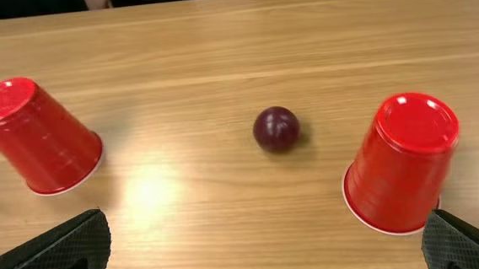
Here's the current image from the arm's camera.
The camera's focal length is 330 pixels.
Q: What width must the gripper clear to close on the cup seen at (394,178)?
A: 2.8 in
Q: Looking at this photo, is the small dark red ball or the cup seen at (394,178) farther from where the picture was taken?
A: The small dark red ball
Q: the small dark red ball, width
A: 2.0 in
